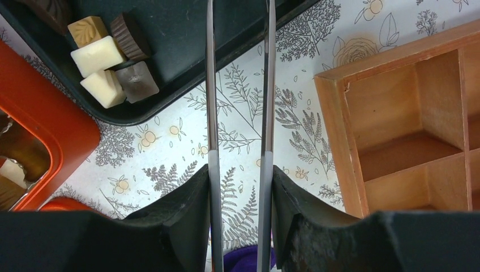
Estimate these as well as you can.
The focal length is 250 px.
Operator: How much space is there between your fingertips and the purple cloth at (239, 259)? No need to be exact.
Robot: 6 inches.
Operator: how much further does the gripper need to advance to be level with the black tray at (172, 20)
No need to be exact.
Robot: 5 inches.
Operator: how much do we shift the wrist sideways to center the fingers on the wooden divider tray at (399, 97)
No need to be exact.
Robot: Right 6 inches.
Operator: which way to nudge the arm for the orange compartment box at (35, 104), left or right
Robot: Left.
